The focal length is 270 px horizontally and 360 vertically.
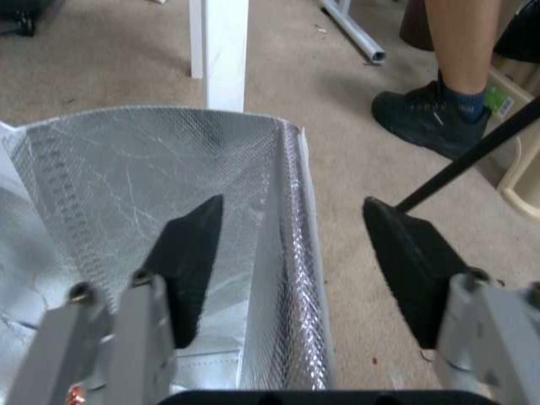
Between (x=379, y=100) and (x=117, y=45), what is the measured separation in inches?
29.80

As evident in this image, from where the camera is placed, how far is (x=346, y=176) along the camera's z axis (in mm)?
582

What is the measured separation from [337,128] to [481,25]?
320 mm

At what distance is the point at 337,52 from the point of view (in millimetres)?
1000

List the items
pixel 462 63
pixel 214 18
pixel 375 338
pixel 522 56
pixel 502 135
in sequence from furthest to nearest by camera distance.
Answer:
pixel 522 56 → pixel 462 63 → pixel 375 338 → pixel 502 135 → pixel 214 18

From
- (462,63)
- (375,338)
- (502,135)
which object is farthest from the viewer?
(462,63)

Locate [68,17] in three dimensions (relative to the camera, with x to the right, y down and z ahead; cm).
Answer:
(-62.8, -43.3, 83.3)

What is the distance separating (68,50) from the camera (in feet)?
2.372

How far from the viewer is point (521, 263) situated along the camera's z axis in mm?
532

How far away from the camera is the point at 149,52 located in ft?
2.564

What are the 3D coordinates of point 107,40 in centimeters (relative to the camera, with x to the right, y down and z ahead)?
(-47.9, -35.6, 78.6)

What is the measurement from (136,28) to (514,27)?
1.091 metres

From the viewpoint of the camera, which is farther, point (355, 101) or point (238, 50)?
point (355, 101)

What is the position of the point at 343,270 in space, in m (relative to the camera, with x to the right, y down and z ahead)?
(0.112, 0.078, 0.427)

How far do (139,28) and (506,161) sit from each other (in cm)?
111.9

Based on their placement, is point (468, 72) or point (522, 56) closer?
point (468, 72)

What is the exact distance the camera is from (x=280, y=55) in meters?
0.895

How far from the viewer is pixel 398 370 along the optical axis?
0.346 metres

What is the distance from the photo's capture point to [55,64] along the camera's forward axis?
67.3cm

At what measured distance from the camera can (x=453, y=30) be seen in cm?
58.1

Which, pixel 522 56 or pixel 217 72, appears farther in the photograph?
pixel 522 56

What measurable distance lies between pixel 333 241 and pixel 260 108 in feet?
1.136

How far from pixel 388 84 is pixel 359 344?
77.0 cm
